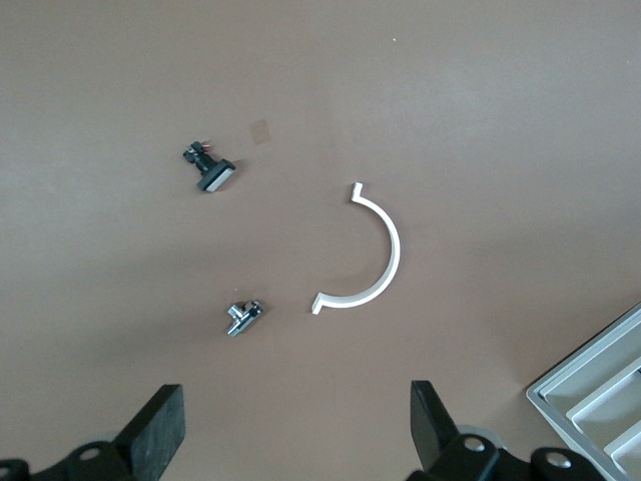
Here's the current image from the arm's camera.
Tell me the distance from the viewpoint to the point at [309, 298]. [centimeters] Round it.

57 centimeters

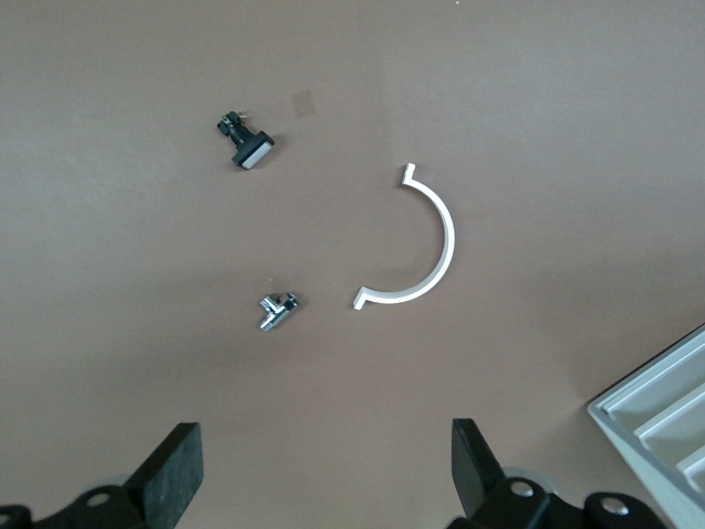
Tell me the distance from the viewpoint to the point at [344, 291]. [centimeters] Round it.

57 centimeters

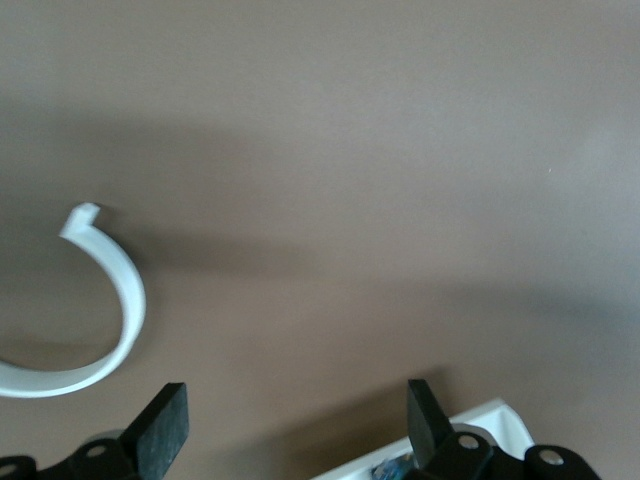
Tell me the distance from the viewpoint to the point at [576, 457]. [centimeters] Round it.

10 centimeters

